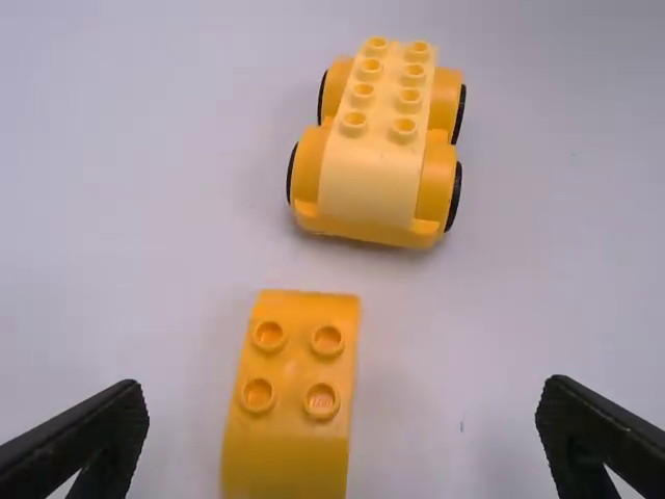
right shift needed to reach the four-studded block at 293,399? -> No.
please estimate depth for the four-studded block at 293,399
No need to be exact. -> 10 centimetres.
